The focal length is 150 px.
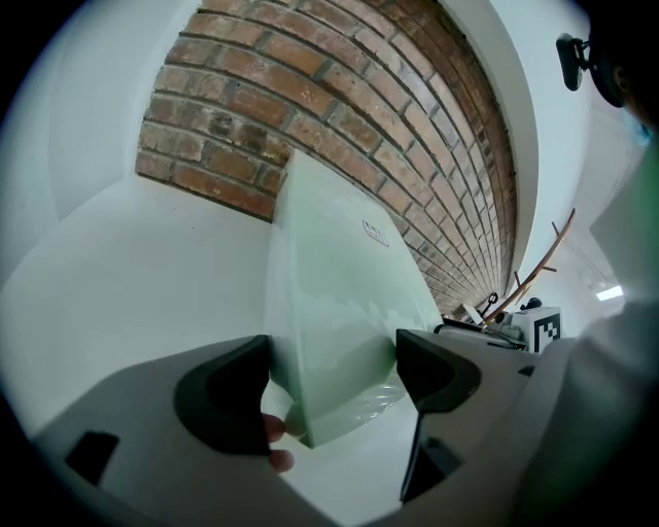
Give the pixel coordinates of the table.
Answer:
(135, 257)

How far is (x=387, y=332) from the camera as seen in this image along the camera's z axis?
0.319 ft

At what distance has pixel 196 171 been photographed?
0.221 meters

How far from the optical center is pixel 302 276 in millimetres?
82

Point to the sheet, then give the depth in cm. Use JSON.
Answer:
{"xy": [339, 300], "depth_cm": 8.9}

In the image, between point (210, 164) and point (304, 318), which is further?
point (210, 164)

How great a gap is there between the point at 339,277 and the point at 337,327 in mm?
31

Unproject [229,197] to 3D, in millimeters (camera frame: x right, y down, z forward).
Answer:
(-206, -128, 275)

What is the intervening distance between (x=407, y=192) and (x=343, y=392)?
0.434 m

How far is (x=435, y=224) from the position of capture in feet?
1.529

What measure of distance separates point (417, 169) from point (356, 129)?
186 millimetres

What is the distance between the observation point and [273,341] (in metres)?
0.078

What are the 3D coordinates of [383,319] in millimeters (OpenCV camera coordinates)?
(37, 41, 101)

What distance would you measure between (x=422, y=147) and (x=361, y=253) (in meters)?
0.370

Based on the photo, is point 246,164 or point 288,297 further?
point 246,164

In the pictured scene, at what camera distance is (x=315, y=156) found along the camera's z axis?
271 mm

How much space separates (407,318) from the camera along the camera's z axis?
11.4 cm

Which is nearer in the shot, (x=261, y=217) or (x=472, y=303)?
(x=261, y=217)

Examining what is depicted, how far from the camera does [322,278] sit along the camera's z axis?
3.55 inches
